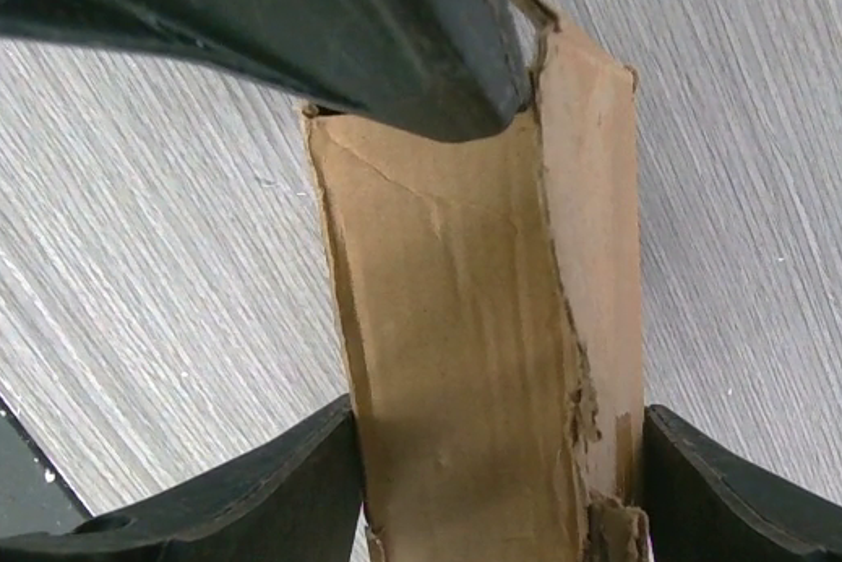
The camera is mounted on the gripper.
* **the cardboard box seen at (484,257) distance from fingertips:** 4.7 cm.
